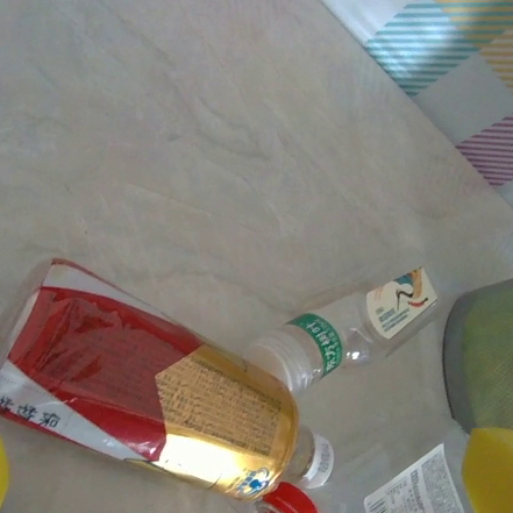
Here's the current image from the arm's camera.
**If the red cap at (290, 512) were moved to the other side of the white-labelled bottle at (424, 501), which way would it travel in the picture, right or left?**
right

**Seen from the camera, to align the gripper with the white-labelled bottle at (424, 501), should I move the white-labelled bottle at (424, 501) left or right?**
left

